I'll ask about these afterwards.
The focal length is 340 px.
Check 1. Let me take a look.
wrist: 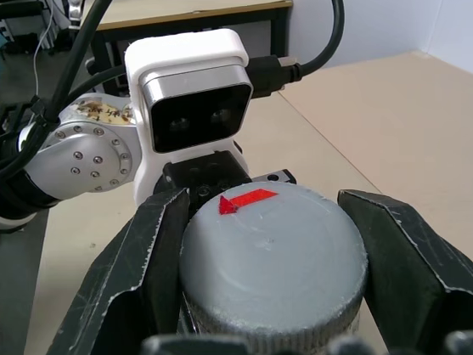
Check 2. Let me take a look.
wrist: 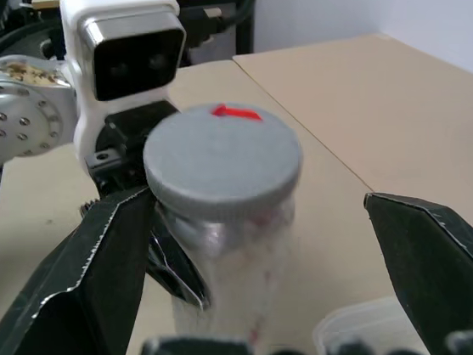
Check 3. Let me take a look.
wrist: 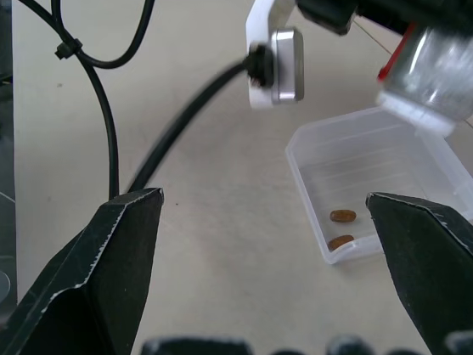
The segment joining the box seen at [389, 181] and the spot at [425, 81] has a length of 0.13 m.
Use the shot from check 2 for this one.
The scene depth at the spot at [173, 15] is 0.14 m.
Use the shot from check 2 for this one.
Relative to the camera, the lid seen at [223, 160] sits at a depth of 0.09 m.
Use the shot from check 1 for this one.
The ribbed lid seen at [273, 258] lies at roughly 0.08 m from the camera.
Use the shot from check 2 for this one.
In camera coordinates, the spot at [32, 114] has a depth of 0.20 m.
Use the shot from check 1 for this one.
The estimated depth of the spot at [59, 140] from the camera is 0.21 m.
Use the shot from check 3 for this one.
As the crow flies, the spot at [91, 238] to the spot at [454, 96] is 0.16 m.
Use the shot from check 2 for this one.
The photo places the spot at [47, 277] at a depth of 0.06 m.
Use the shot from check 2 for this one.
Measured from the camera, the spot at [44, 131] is 0.21 m away.
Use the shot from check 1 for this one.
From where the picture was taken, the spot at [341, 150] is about 0.47 m away.
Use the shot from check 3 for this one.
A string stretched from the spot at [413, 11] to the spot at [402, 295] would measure 0.12 m.
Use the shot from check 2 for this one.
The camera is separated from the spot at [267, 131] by 0.11 m.
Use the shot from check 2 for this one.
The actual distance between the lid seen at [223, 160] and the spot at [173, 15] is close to 0.08 m.
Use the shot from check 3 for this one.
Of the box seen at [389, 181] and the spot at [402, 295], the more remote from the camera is the box seen at [389, 181].
